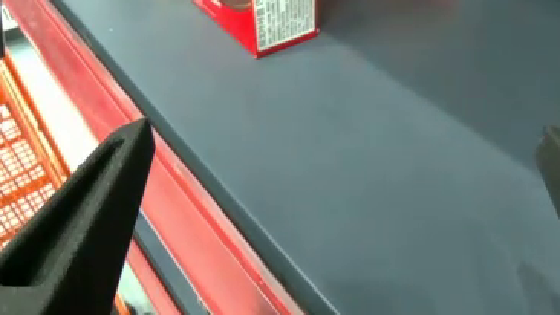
What's the range from the camera to point (412, 260)? Use a full sentence. From the lens, point (412, 260) is about 7.6 inches away.
What distance is point (355, 165) from the camera at? Use a full sentence. From where the picture was taken, point (355, 165) is about 9.0 inches away.
Tell me how far into the scene point (276, 116) sits, measured from the camera. Use a full sentence. The distance between the lens and point (276, 116) is 10.0 inches.
